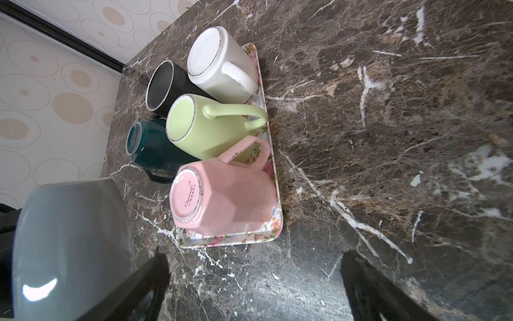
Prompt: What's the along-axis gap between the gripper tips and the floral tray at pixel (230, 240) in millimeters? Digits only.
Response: 118

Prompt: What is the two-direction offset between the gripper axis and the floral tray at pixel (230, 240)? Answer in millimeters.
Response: 37 to the left; 123 down

